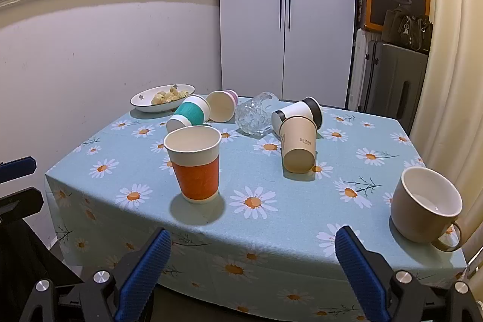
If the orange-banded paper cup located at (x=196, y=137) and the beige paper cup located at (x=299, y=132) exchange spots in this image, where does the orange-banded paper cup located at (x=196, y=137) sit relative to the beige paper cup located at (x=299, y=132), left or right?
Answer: right
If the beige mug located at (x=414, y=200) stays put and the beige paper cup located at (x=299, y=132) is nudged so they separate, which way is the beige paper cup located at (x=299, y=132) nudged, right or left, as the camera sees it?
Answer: left
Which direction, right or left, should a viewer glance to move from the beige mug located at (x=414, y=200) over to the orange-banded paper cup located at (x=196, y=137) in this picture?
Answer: left
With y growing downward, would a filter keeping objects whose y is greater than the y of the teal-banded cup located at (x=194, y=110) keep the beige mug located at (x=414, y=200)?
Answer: yes
